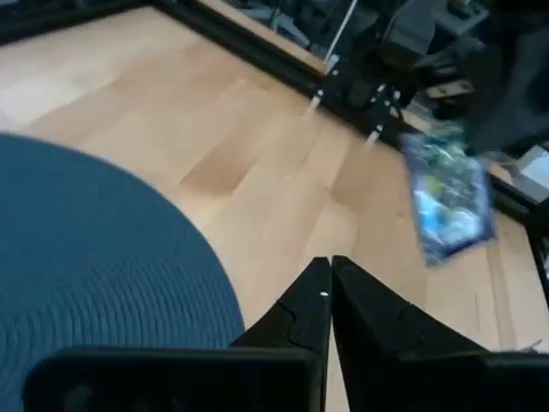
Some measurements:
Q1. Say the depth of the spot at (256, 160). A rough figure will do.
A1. 44 centimeters

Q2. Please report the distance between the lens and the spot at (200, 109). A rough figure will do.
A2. 47 centimeters

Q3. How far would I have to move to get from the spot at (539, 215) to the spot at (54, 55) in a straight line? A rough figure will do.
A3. 73 centimeters

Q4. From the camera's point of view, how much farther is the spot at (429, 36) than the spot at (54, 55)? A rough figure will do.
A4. 7 centimeters

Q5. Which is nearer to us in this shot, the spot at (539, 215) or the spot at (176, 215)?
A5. The spot at (176, 215)

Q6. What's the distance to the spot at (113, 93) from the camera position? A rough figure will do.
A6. 42 centimeters

